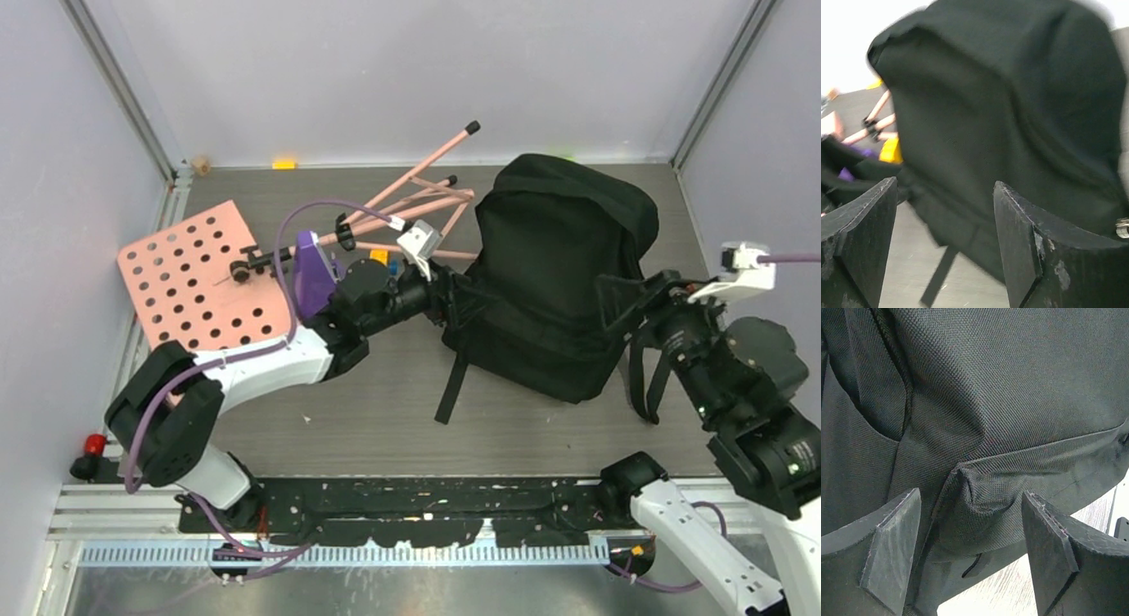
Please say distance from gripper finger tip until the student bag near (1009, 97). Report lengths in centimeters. 7.1 centimetres
